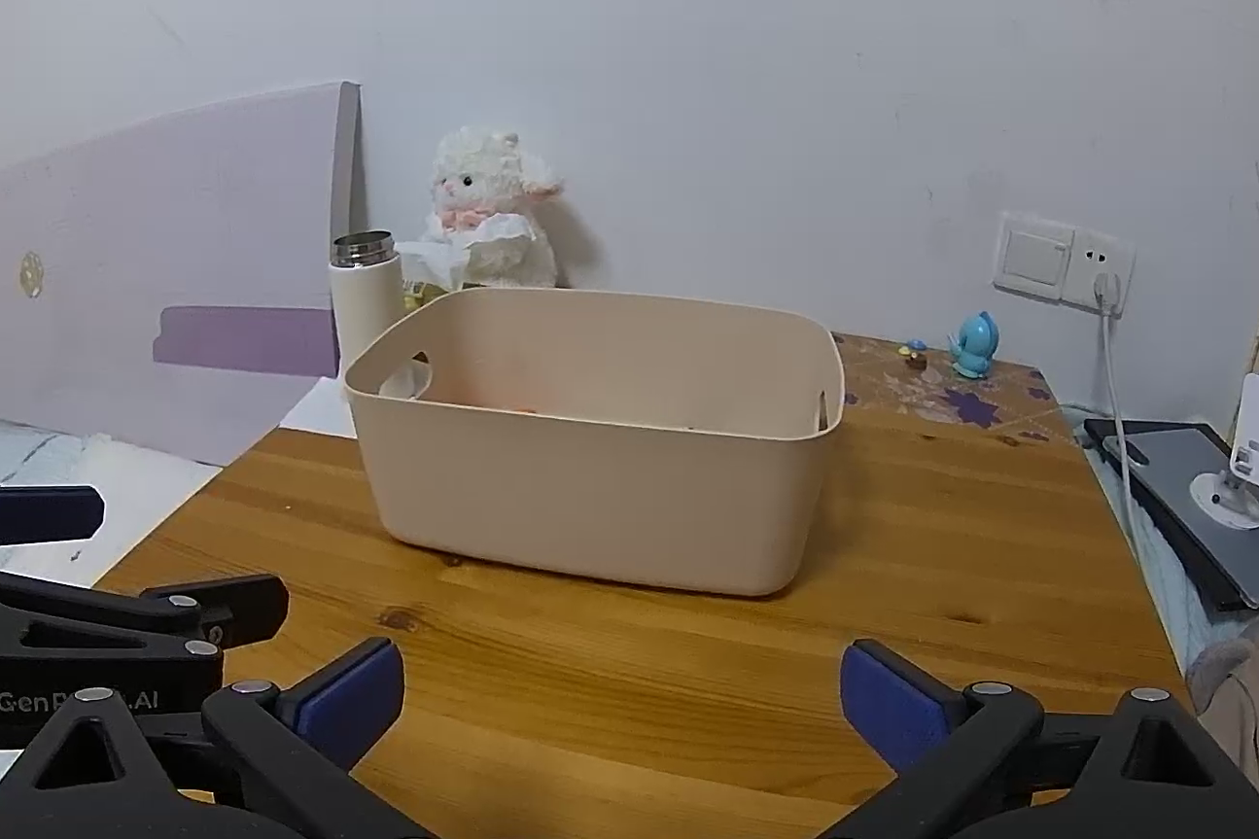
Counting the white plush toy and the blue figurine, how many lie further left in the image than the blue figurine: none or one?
one
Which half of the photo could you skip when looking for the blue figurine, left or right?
left
